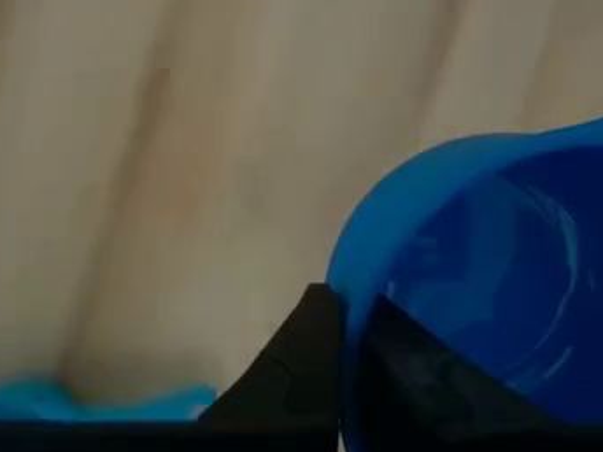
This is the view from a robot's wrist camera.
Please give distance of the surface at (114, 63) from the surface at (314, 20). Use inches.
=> 4.0
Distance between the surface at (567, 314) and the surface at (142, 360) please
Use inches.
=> 8.9
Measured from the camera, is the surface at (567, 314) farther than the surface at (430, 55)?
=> No
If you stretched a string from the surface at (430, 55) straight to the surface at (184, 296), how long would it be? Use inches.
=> 7.0
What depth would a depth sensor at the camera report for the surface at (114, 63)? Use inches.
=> 10.9
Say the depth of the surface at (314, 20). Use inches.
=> 11.2
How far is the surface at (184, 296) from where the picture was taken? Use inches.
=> 11.6
